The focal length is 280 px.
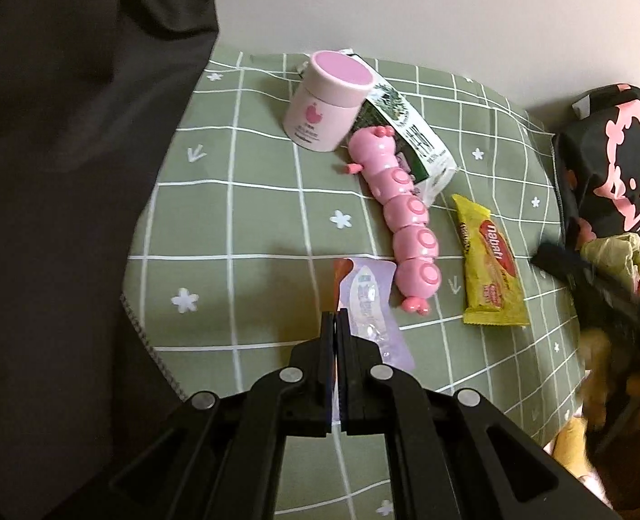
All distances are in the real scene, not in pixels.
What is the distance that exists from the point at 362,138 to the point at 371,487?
23.7 cm

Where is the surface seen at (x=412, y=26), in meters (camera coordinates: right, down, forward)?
(0.091, -0.236, 0.195)

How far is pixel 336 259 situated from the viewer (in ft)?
0.575

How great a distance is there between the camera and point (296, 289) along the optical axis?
0.521 feet

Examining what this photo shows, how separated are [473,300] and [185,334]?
0.203 metres

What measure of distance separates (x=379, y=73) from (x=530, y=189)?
0.230m

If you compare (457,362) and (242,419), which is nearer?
(242,419)

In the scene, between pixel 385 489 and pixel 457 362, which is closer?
pixel 385 489

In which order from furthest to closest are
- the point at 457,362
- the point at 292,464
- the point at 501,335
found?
the point at 501,335, the point at 457,362, the point at 292,464

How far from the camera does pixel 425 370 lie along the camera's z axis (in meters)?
0.168

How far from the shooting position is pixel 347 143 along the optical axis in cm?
21.3

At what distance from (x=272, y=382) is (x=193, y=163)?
150 mm

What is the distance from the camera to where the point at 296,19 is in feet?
0.629

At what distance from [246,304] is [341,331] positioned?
63 mm

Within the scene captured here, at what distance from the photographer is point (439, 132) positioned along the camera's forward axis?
0.260m

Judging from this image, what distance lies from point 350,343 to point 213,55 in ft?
0.909

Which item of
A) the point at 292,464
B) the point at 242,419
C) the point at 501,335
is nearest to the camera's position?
the point at 242,419

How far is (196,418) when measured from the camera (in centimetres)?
6.0

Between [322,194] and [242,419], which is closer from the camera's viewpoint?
[242,419]

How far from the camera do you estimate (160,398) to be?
0.360 feet

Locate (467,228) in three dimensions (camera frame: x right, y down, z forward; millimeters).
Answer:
(131, -28, 222)

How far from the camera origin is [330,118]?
17.6 cm

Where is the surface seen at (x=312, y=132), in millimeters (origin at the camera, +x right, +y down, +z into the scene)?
(-6, -93, 188)
